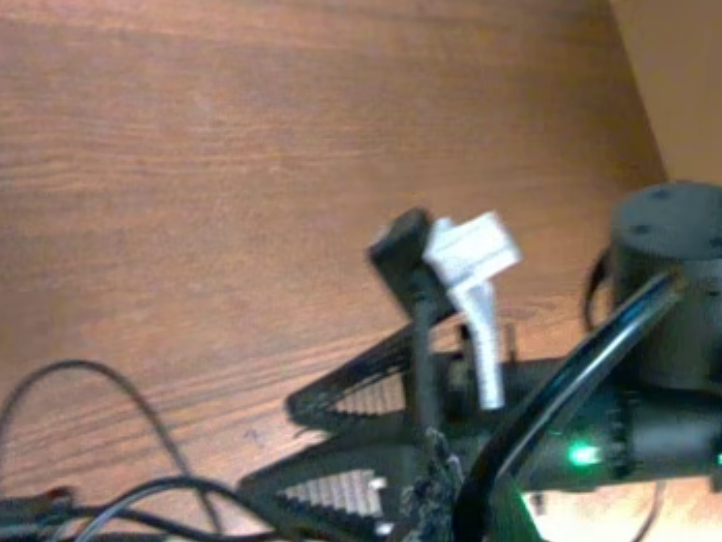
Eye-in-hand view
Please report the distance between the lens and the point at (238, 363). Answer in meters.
Approximately 0.464 meters
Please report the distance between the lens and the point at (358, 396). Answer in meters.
Approximately 0.326 meters
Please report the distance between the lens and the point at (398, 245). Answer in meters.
Approximately 0.252 meters
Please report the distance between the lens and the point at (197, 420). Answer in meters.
Approximately 0.438 meters
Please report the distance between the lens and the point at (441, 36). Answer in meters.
Approximately 0.684 meters
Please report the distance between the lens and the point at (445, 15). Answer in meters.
Approximately 0.695 meters
